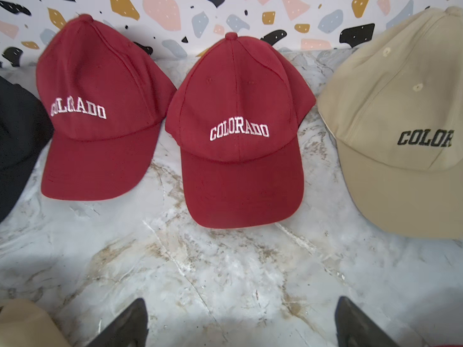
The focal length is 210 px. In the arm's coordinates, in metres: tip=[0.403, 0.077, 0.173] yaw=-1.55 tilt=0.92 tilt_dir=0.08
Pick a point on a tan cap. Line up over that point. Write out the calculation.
Tan cap: pixel (403, 98)
Going straight down, the gripper lands at: (253, 303)
Offset right in the image ≈ 0.179 m
Offset up in the image ≈ 0.200 m
Image right, in the arm's axes = (cos(yaw), sin(yaw)) = (cos(-1.55), sin(-1.55)) = (0.021, -1.000)
Image up, in the arm's axes = (-sin(yaw), cos(yaw)) = (1.000, 0.021)
Move = offset right * image right + offset up * image up = 0.179 * (0.021, -1.000) + 0.200 * (1.000, 0.021) = (0.204, -0.175) m
Goal = tip + move = (0.403, 0.077) + (0.204, -0.175) = (0.607, -0.098) m
Length of the move = sqrt(0.204^2 + (-0.175)^2) = 0.269 m
Lined up to begin with (within 0.02 m)? 0.269 >= 0.02, so no
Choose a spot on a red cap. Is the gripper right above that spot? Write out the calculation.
Red cap: pixel (106, 91)
Going straight down, the gripper lands at: (253, 303)
Offset right in the image ≈ -0.188 m
Offset up in the image ≈ 0.231 m
Image right, in the arm's axes = (cos(yaw), sin(yaw)) = (cos(-1.55), sin(-1.55)) = (0.021, -1.000)
Image up, in the arm's axes = (-sin(yaw), cos(yaw)) = (1.000, 0.021)
Move = offset right * image right + offset up * image up = -0.188 * (0.021, -1.000) + 0.231 * (1.000, 0.021) = (0.227, 0.193) m
Goal = tip + move = (0.403, 0.077) + (0.227, 0.193) = (0.630, 0.270) m
Length of the move = sqrt(0.227^2 + 0.193^2) = 0.298 m
Lined up (within 0.02 m)? 0.298 >= 0.02, so no
